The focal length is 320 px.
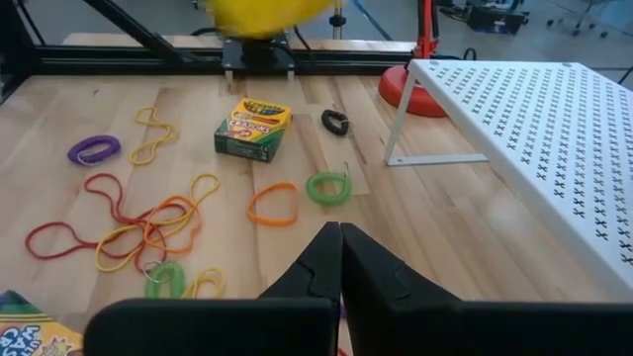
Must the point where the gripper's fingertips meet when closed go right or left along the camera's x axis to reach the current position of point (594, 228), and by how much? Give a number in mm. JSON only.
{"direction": "right", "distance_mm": 148}

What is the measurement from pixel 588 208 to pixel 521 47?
12.731 feet

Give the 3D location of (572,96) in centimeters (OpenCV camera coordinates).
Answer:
(25.1, -8.2, 30.8)

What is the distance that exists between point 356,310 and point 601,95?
15.09 inches

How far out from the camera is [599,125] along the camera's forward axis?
271mm

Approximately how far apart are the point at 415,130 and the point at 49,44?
0.63m

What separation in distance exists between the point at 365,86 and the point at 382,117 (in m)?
0.10

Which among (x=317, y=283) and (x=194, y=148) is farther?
(x=194, y=148)

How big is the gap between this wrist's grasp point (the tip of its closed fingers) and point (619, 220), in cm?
18.5

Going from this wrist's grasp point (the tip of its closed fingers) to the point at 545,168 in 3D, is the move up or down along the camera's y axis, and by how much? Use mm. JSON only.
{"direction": "up", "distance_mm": 27}

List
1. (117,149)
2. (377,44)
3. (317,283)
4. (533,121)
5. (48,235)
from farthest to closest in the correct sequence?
(377,44) > (117,149) > (48,235) > (533,121) > (317,283)

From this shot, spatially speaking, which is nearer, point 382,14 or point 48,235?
point 48,235

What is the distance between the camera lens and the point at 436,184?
40.5 cm

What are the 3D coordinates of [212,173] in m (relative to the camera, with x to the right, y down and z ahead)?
(-0.121, -0.008, 0.382)

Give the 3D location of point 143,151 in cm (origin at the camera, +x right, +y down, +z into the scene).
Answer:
(-21.3, -3.6, 39.9)

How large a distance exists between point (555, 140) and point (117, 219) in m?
0.40

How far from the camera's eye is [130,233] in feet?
1.01

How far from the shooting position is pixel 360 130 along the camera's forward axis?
0.48m

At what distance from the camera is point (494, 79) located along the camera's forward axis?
320mm

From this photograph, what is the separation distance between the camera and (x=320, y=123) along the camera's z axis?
1.588 ft

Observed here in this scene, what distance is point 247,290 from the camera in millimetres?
278

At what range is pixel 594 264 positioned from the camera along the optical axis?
0.548 feet

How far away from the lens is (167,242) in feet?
1.00

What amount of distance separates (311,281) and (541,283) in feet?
1.12

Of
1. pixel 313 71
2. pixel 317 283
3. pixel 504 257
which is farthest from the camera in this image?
pixel 313 71

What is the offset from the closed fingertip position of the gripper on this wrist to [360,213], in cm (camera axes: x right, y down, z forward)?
(4.1, 1.8, 24.8)
